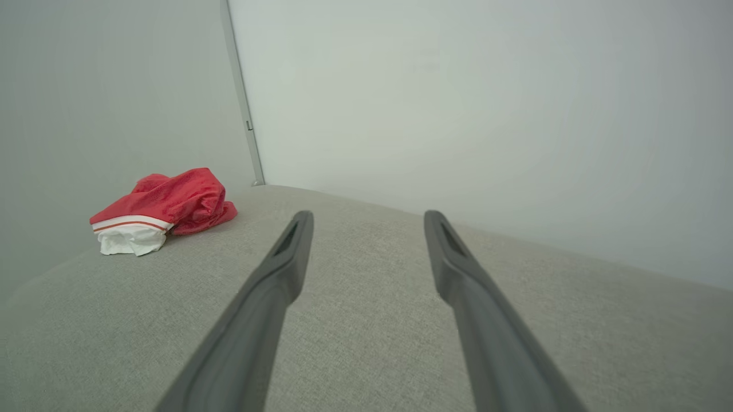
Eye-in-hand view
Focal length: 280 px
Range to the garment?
approx. 426 mm
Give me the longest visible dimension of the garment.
approx. 216 mm
